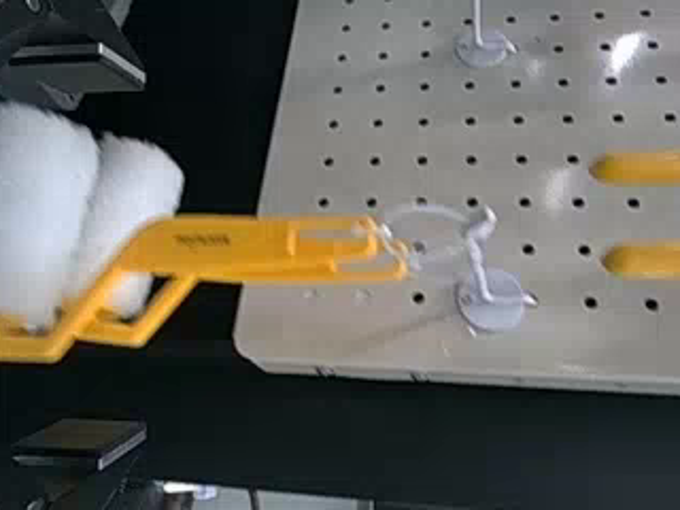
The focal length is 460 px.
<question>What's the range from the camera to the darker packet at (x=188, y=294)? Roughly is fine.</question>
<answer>Not in view</answer>
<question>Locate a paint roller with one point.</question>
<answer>(x=69, y=213)</answer>
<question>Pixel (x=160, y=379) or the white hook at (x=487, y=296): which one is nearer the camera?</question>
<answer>The white hook at (x=487, y=296)</answer>
